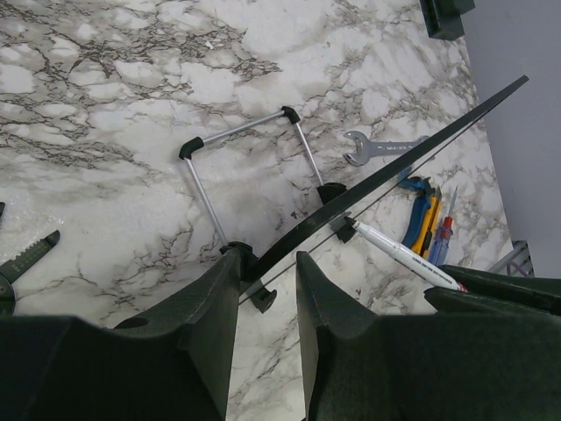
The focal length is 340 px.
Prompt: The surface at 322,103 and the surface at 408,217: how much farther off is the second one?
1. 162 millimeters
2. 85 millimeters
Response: 2

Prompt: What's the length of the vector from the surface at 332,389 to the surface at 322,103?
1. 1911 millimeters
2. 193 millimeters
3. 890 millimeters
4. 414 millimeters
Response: 4

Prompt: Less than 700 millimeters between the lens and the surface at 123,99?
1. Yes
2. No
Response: 1

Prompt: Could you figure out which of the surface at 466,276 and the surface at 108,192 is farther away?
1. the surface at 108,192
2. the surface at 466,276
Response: 1

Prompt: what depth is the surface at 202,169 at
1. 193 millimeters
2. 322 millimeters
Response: 2

